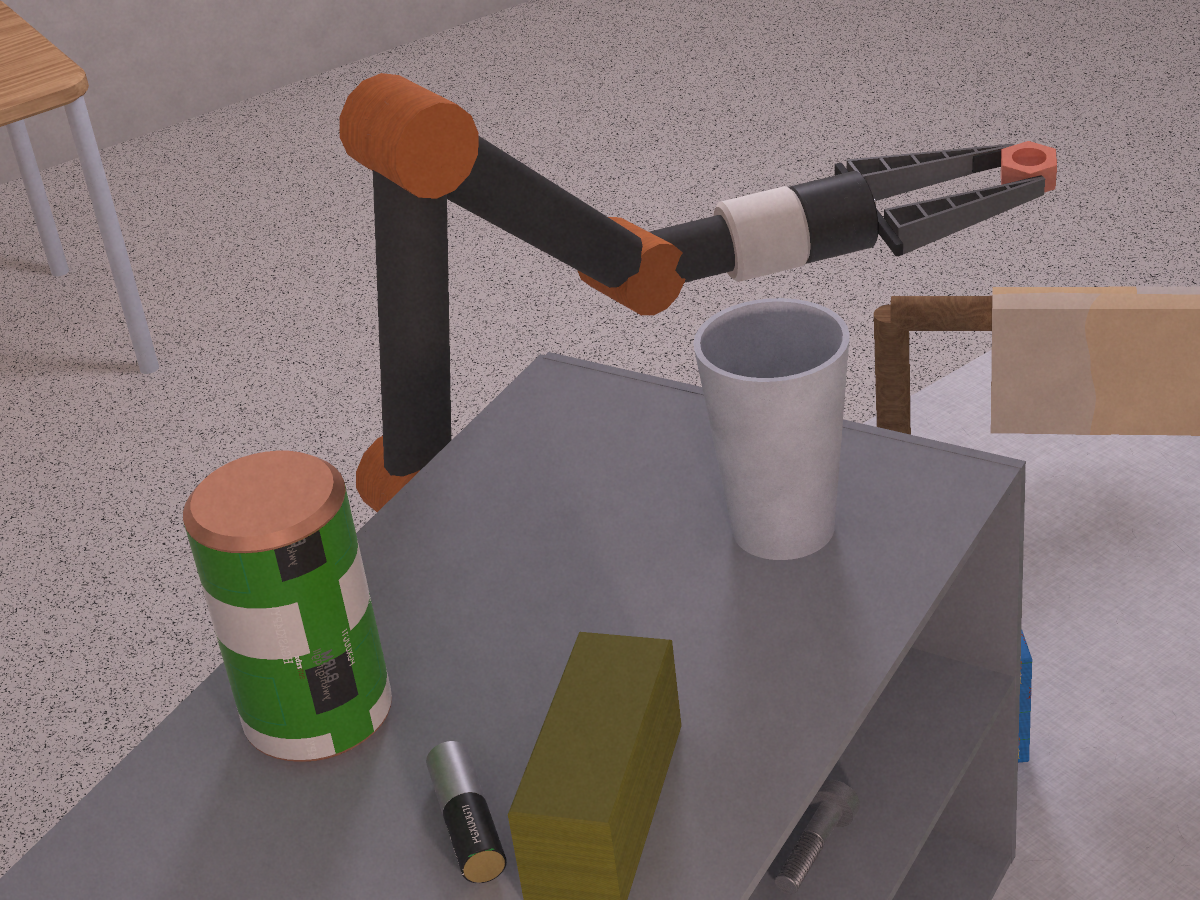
What's farther from the viewpoint: the nut seen at (1029, 163) or the cup seen at (776, 419)? Tell me briefly.
=> The nut, it's more distant.
How far is the battery seen at (466, 812) from where the picture was taken? Tell me briefly.
=> Roughly 0.77 m.
Let me know the depth of the can seen at (289, 604). Tell me briefly.
=> It's 0.77 m away.
